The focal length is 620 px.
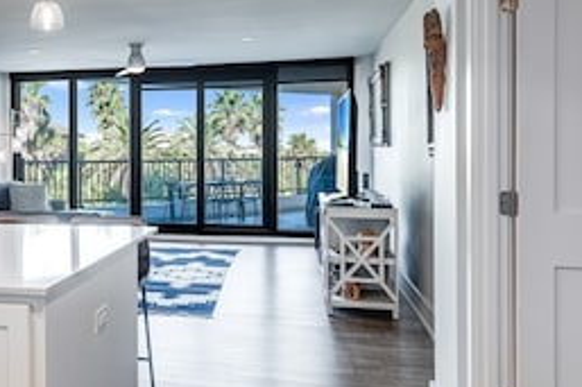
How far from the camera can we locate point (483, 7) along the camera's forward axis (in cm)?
255

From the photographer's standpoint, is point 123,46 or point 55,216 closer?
point 55,216

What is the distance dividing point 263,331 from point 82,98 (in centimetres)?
573

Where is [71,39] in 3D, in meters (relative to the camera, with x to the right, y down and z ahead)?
(-2.36, -1.66, 6.23)

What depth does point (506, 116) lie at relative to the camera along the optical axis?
2.58 meters

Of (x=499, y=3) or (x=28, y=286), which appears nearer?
(x=28, y=286)

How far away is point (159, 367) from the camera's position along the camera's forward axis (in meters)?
3.62

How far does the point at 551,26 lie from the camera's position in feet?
8.23

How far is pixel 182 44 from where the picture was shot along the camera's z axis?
6.80m

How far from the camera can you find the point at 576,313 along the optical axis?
2606 mm

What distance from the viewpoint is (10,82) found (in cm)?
870

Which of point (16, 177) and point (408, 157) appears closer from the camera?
point (408, 157)

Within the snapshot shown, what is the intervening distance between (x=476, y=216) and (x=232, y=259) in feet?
15.4

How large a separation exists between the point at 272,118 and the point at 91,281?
6.82 metres

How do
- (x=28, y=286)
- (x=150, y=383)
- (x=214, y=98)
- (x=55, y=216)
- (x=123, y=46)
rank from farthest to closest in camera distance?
(x=214, y=98)
(x=123, y=46)
(x=55, y=216)
(x=150, y=383)
(x=28, y=286)

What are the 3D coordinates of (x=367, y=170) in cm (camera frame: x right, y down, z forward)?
(86, -32, 832)

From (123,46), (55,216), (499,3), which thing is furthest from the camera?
(123,46)

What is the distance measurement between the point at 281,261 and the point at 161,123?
2981 millimetres

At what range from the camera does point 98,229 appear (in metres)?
2.74

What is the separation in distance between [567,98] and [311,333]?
8.15 ft

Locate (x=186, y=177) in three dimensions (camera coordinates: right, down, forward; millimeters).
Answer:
(-1522, -234, 8751)

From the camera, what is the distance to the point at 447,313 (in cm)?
307

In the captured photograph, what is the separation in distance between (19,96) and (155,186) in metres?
2.60
